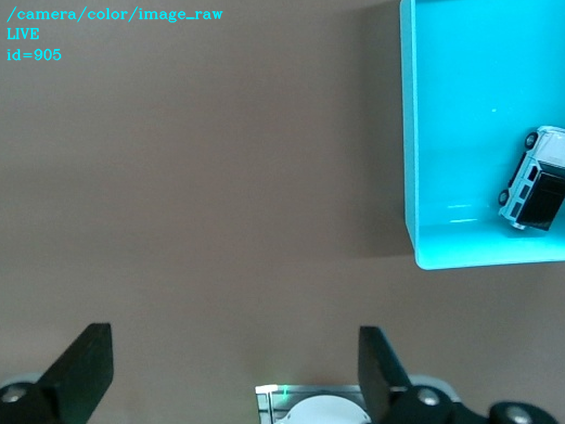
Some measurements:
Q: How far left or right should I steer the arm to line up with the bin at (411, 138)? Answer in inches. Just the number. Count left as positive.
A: -7.0
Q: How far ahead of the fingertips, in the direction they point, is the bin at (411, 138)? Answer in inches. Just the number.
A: 12.8
